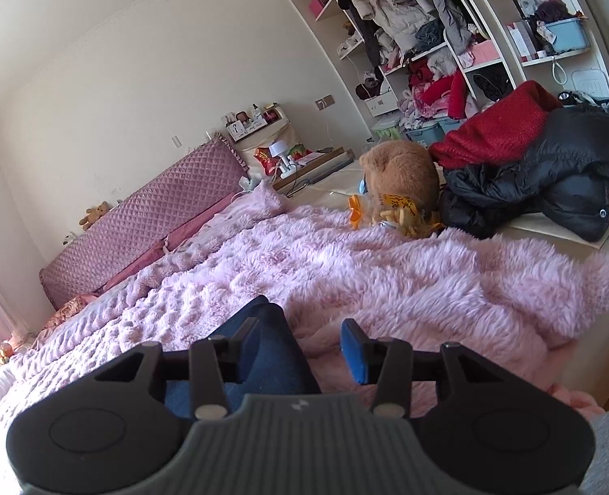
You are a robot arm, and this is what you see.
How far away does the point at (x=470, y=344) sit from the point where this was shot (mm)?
Around 179 millimeters

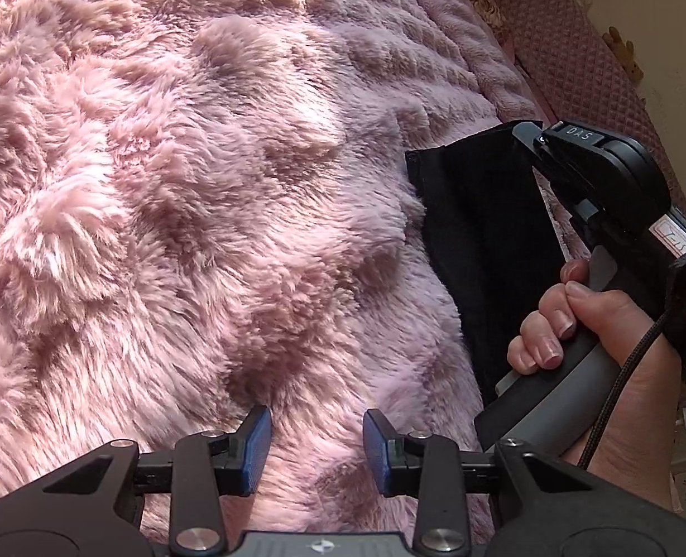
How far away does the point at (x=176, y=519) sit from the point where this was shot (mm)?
Around 61 millimeters

